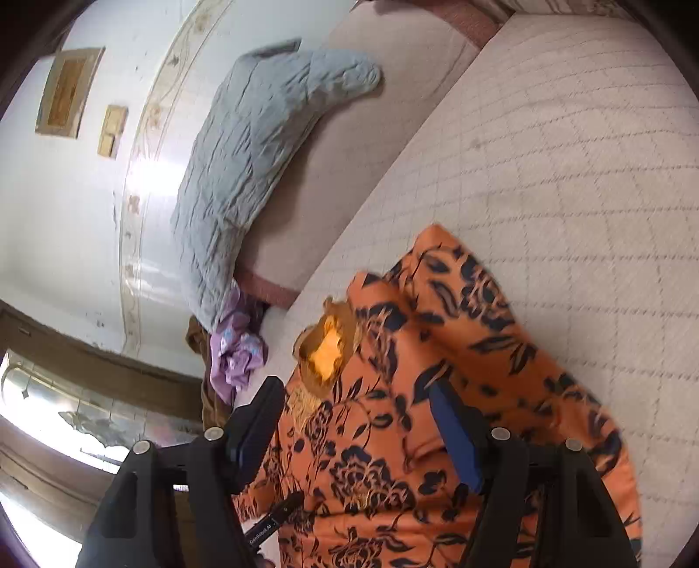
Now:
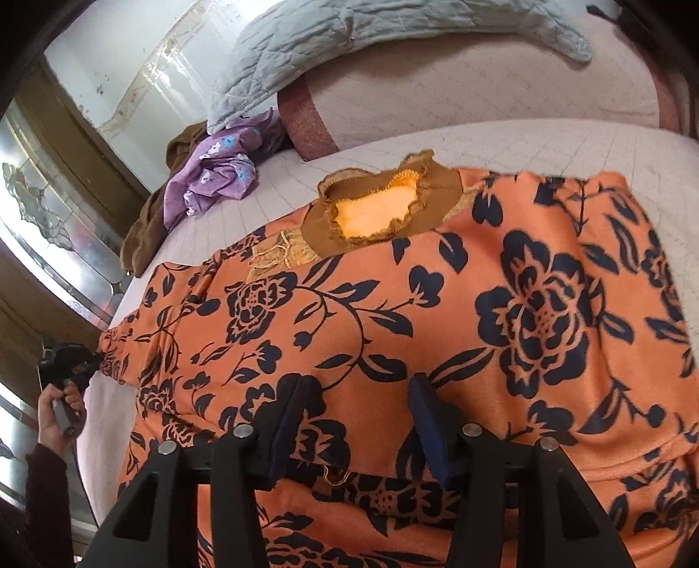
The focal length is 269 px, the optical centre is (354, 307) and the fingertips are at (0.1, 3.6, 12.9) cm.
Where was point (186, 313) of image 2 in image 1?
[290, 457]
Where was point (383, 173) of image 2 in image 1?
[319, 323]
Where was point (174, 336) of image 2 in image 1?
[292, 474]
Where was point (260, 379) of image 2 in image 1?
[331, 462]
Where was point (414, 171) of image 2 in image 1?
[330, 316]
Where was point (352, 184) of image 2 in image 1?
[309, 340]
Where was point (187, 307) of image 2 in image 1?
[288, 453]
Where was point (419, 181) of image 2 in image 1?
[335, 323]
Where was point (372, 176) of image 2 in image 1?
[315, 329]
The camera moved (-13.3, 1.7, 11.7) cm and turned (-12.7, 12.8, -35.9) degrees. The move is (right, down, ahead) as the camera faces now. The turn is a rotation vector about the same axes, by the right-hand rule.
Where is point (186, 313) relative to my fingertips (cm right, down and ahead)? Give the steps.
Match in image 1: (290, 457)
Lens distortion: too large to triangulate
Depth by eye ≈ 23.4 cm
Right of the camera ≈ -16.9 cm
Down from the camera ≈ 0.7 cm
From the fingertips = (right, down, depth) − fingertips = (-16.9, 0.7, 23.4) − (0.1, 3.6, 12.9) = (-17.0, -2.9, 10.5) cm
Would the fingertips close on that exact spot? no
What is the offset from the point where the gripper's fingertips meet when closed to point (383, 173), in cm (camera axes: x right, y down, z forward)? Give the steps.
Match in image 1: (319, 323)
Lens distortion: small
Corrected for the turn = (319, 323) rotated by (12.7, -12.8, 35.9) degrees = (273, 221)
Parallax in x = 273 − 383 = -110 px
Pixels from centre = 273 − 354 = -81 px
Depth = (focal length × move right − pixels from centre × move ahead) ÷ parallax = (269 × (-13.3) − (-81) × 11.7) ÷ (-110) = (-3577.7 − (-947.7)) ÷ (-110) = -2630 ÷ (-110) = 23.9 cm
Right of the camera ≈ 2.9 cm
Down from the camera ≈ -13.1 cm
From the fingertips = (right, down, depth) − fingertips = (2.9, -13.1, 23.9) − (0.1, 3.6, 12.9) = (2.8, -16.7, 11.0) cm
Would the fingertips close on that exact spot? no
